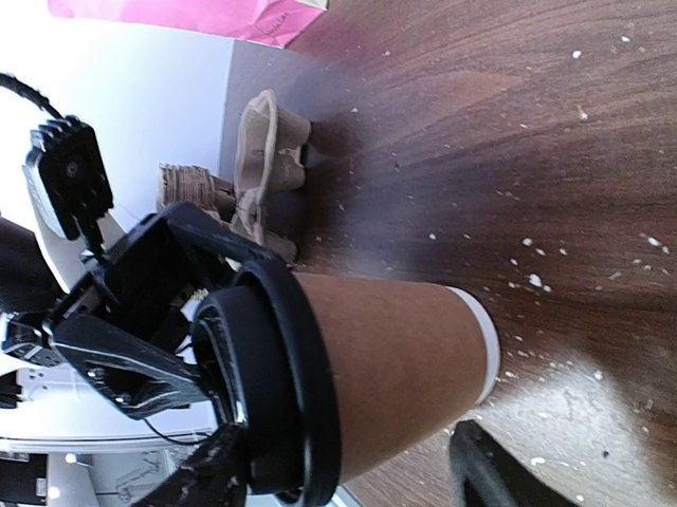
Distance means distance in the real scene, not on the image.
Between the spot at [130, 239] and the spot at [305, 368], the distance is 147 mm.
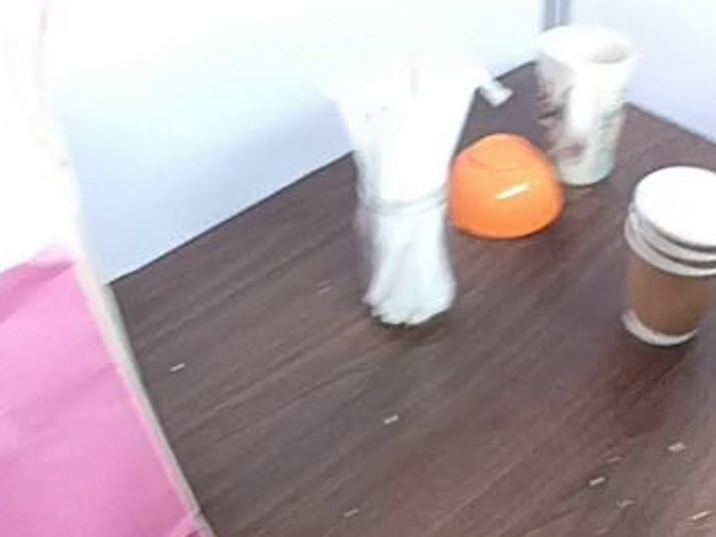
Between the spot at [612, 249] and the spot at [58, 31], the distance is 510 mm.
